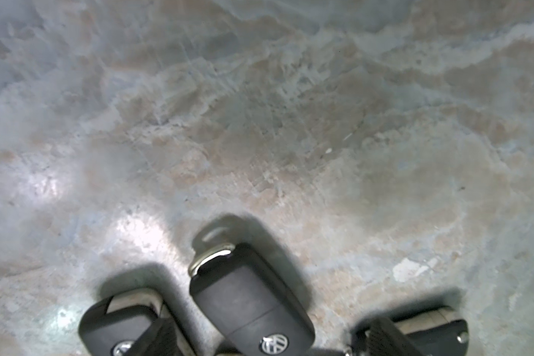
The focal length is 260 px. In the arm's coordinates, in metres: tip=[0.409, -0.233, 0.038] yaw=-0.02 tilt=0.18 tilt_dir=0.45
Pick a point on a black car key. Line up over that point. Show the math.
Black car key: pixel (242, 296)
Spot straight below the gripper: (264, 298)
Gap right in the picture ≈ -0.009 m
Gap up in the picture ≈ 0.002 m
Picture right, in the arm's axes = (cos(yaw), sin(yaw)) = (cos(-0.02), sin(-0.02)) = (1.000, -0.020)
Picture up, in the arm's axes = (-sin(yaw), cos(yaw)) = (0.020, 1.000)
Move = gap right * picture right + gap up * picture up = -0.009 * (1.000, -0.020) + 0.002 * (0.020, 1.000) = (-0.009, 0.002) m
Target = tip + move = (0.409, -0.233) + (-0.009, 0.002) = (0.400, -0.231) m
Length of the move = sqrt((-0.009)^2 + 0.002^2) = 0.009 m
Already lined up (within 0.02 m)? 0.009 < 0.02, so yes
